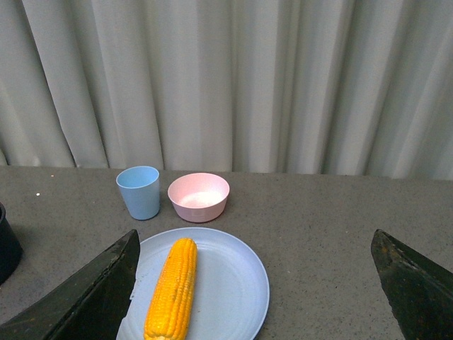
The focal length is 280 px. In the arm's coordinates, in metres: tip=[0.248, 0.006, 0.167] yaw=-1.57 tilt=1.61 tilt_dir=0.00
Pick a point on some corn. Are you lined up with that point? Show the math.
Corn: at (168, 312)
Going straight down, the gripper lands: below the picture
Gap right in the picture ≈ -0.081 m
Gap up in the picture ≈ 0.133 m
Picture right, in the arm's axes = (cos(yaw), sin(yaw)) = (cos(-1.57), sin(-1.57)) = (0.001, -1.000)
Picture up, in the arm's axes = (-sin(yaw), cos(yaw)) = (1.000, 0.001)
Move = gap right × picture right + gap up × picture up = -0.081 × (0.001, -1.000) + 0.133 × (1.000, 0.001) = (0.133, 0.081) m
Goal = tip + move = (0.248, 0.006) + (0.133, 0.081) = (0.381, 0.087) m
Length of the move = √(0.133² + 0.081²) = 0.156 m
Lined up (within 0.02 m)? 0.156 ≥ 0.02, so no
